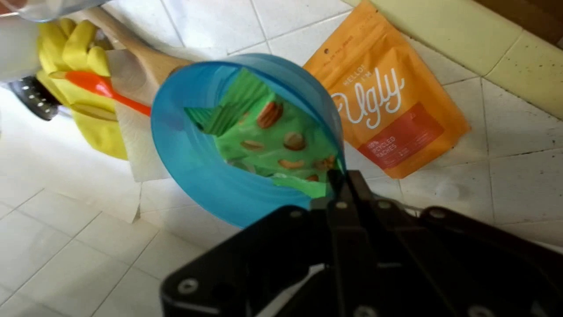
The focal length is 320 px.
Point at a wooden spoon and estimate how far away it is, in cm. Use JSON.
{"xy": [161, 64], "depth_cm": 41.3}
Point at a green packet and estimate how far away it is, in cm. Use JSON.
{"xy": [272, 142], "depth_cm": 17.2}
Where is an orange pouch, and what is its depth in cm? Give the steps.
Pixel: (405, 124)
Edge pixels: (332, 34), (431, 160)
Size in the image = √((431 − 332)² + (160 − 34)²) = 160 px
Real size ≈ 18.2 cm
Depth = focal length × real size / size in the image = 320 × 18.2 / 160 = 36.4 cm
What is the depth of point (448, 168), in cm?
42.3
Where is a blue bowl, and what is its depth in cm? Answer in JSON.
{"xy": [239, 195], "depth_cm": 24.1}
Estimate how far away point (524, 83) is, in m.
0.34
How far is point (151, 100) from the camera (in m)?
0.46
